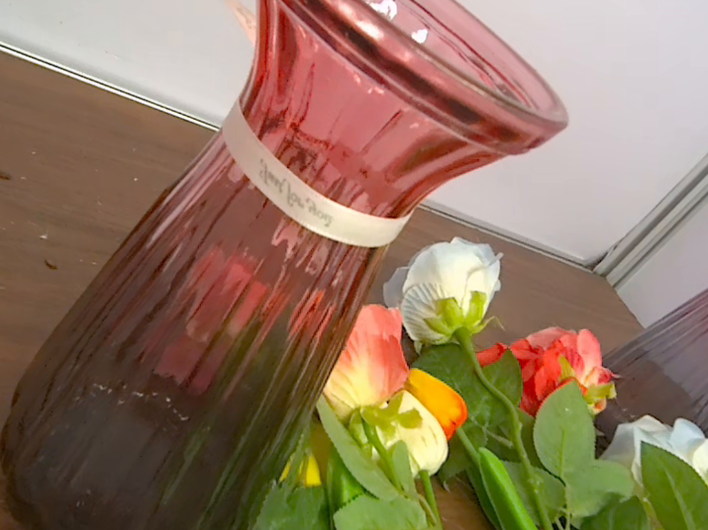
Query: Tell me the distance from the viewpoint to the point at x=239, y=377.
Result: roughly 0.205 m
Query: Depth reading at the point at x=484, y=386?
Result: roughly 0.431 m
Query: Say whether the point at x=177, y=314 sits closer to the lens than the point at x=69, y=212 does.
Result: yes
